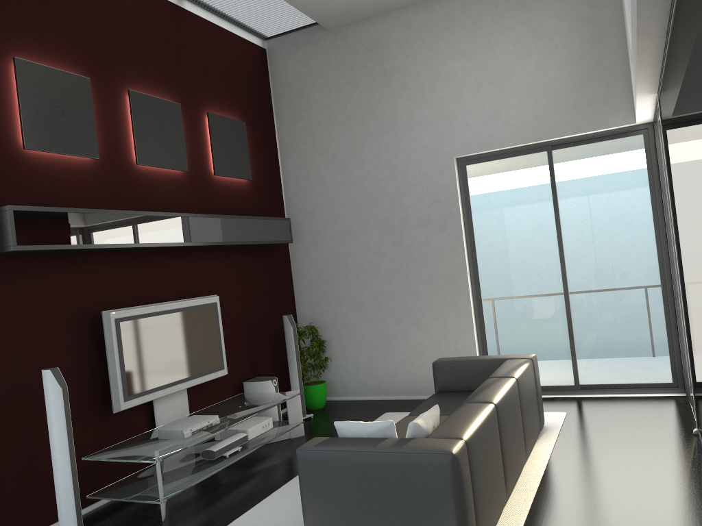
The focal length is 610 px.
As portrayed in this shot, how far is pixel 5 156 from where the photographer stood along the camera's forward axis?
4333mm

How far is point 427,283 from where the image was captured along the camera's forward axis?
6968 millimetres

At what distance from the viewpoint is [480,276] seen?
6811 mm

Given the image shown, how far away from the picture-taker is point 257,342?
22.6ft

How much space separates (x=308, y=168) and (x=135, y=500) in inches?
174

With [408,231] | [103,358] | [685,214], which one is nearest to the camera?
[685,214]

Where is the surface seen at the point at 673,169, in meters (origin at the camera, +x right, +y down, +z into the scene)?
(2.18, -0.63, 4.11)

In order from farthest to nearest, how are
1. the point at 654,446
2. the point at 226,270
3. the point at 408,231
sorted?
the point at 408,231 > the point at 226,270 > the point at 654,446

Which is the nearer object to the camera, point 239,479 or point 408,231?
point 239,479

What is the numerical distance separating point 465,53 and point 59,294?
188 inches

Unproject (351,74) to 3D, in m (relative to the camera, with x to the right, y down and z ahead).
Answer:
(0.00, -2.26, 7.26)

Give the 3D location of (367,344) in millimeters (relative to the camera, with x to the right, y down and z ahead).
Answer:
(202, 979, 7323)

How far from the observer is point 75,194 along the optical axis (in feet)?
15.9

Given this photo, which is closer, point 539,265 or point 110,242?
point 110,242

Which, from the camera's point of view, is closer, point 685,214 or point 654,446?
point 685,214

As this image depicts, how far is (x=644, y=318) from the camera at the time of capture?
6.15m

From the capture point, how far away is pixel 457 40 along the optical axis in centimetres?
670

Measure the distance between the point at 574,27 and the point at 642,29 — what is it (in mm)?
3250

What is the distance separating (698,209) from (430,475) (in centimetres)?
179

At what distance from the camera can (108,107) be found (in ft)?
17.2

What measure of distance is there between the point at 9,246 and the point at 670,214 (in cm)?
511

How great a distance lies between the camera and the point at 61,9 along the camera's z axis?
4.91 metres

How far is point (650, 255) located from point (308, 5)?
4440 mm
